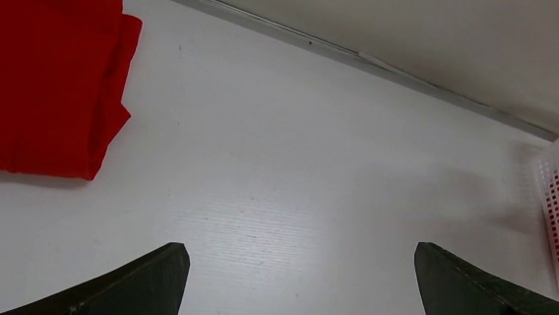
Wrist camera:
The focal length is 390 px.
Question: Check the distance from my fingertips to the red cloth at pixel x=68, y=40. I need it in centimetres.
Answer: Roughly 35.5 centimeters

